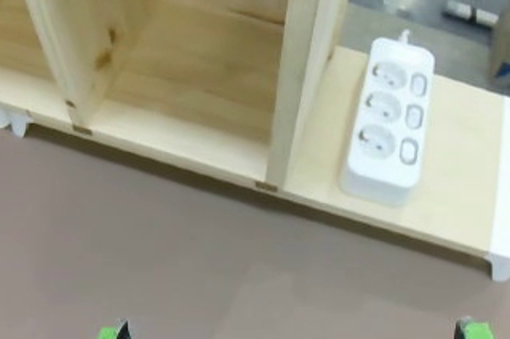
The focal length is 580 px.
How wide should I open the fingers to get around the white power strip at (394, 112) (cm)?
7.0

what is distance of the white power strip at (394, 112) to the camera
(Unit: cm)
55.5

